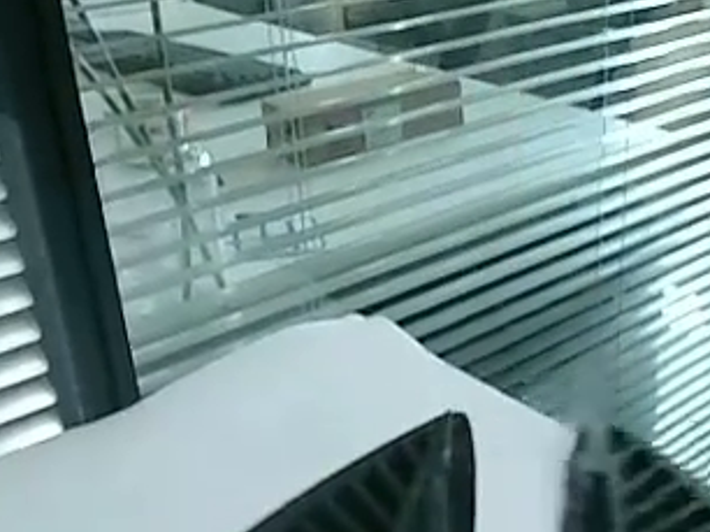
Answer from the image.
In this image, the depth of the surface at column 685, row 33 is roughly 0.92 meters.
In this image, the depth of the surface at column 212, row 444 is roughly 0.62 meters.
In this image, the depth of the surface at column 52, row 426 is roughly 0.67 meters.
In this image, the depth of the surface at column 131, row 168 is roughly 0.67 meters.
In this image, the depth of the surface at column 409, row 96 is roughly 0.77 meters.
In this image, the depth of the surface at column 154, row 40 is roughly 0.66 meters.
